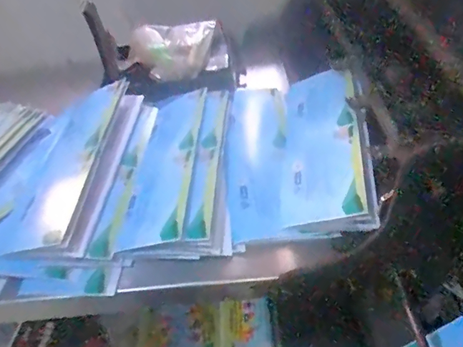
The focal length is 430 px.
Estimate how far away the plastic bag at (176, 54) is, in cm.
76.9
